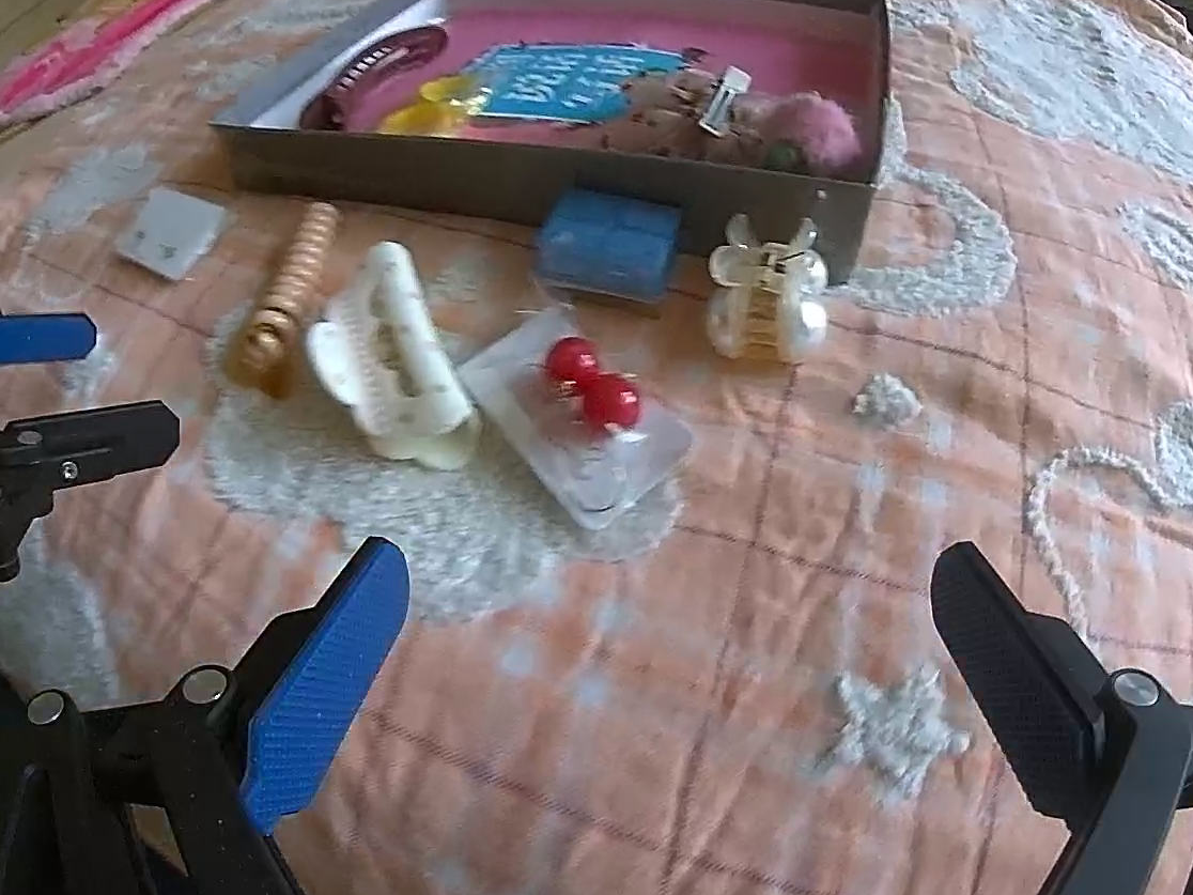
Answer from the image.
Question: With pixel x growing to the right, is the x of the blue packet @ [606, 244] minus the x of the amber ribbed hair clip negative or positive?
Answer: positive

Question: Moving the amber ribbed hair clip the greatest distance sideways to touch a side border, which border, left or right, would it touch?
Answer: right

